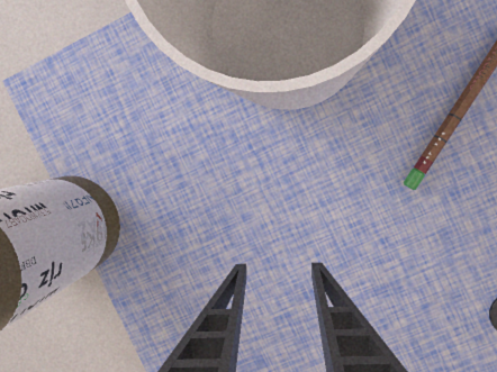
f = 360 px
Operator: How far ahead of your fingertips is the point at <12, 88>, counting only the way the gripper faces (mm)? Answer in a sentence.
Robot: Along where the gripper points, the separation between its tips and the point at <12, 88> is 97 mm.
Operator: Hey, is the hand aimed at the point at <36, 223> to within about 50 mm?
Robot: No.
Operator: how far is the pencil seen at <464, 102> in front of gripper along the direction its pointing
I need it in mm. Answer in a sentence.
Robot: In the gripper's forward direction, the gap from the tips to the pencil seen at <464, 102> measures 67 mm.
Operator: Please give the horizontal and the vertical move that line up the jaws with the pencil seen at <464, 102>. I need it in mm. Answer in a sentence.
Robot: Depth aside, aligning with the pencil seen at <464, 102> needs a move of 95 mm to the right and 54 mm up.
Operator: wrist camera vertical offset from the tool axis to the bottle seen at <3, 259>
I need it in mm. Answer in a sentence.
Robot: Aligning the fingers with the bottle seen at <3, 259>, as seen in the wrist camera, takes a vertical move of 4 mm up.
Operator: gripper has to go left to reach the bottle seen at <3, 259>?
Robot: Yes.
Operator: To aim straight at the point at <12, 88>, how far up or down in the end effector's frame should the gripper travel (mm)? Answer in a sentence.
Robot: Seen from the wrist camera, the point at <12, 88> sits off the gripper axis vertically, at 59 mm up.
